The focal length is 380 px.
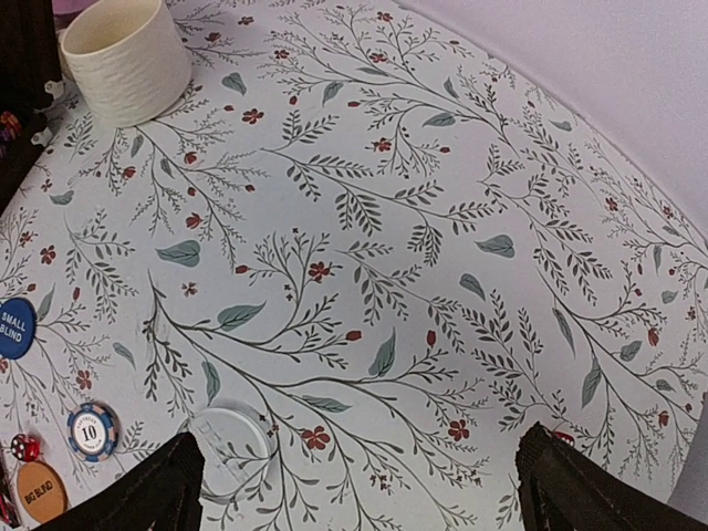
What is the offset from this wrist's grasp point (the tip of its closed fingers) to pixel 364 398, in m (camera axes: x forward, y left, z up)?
(0.128, -0.004, -0.031)

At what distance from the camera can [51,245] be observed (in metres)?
0.23

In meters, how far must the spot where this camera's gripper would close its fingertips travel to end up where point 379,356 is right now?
0.14

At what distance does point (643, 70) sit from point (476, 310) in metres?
0.29

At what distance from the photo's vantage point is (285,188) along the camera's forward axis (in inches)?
10.37

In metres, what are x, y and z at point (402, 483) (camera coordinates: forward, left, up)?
(0.205, -0.029, -0.137)

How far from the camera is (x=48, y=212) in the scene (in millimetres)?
238

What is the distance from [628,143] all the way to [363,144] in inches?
11.73

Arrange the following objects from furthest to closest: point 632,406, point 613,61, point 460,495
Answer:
point 613,61 > point 632,406 > point 460,495

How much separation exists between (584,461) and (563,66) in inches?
15.40

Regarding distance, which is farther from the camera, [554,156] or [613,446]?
[554,156]

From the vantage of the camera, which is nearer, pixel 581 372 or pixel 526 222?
pixel 581 372

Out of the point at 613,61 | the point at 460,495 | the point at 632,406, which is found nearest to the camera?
the point at 460,495

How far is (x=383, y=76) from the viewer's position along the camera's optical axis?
1.021 feet

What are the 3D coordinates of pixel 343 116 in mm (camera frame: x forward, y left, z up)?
(290, 10, 118)

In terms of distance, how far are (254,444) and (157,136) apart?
245 millimetres

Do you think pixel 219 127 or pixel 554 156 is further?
pixel 554 156

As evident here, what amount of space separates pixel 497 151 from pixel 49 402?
0.40 metres

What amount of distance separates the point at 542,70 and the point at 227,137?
12.88 inches

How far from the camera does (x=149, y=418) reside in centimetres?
20.2

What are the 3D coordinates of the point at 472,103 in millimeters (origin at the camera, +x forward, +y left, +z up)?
(312, -107, 145)

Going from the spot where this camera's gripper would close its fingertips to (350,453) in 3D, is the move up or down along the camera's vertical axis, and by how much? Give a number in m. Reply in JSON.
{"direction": "down", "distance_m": 0.063}

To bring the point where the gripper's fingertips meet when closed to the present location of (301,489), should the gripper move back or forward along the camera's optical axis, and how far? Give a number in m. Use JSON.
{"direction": "forward", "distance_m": 0.105}

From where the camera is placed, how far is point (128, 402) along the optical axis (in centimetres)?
20.3

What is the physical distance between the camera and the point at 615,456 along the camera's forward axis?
0.717ft

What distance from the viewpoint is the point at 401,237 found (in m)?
0.26

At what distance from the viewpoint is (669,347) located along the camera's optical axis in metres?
0.25
